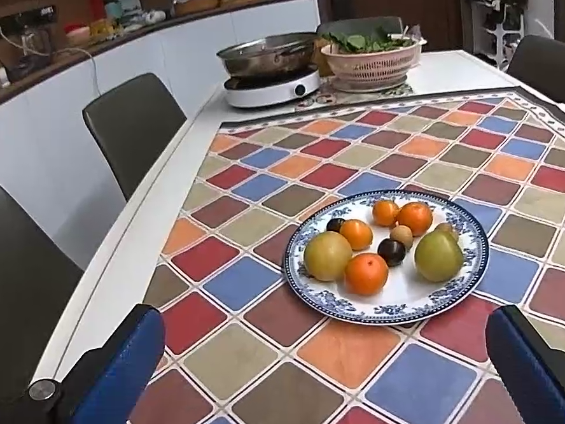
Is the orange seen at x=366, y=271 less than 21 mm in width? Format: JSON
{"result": false}
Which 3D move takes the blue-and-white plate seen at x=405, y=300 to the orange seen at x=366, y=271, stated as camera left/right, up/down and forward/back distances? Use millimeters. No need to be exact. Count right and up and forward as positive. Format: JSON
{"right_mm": -37, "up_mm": 28, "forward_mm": 2}
